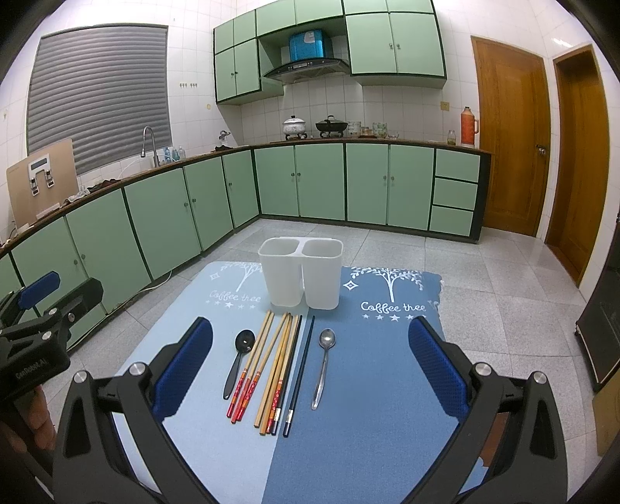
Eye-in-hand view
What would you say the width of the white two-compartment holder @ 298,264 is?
14.3 centimetres.

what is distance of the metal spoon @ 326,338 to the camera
38.3 centimetres.

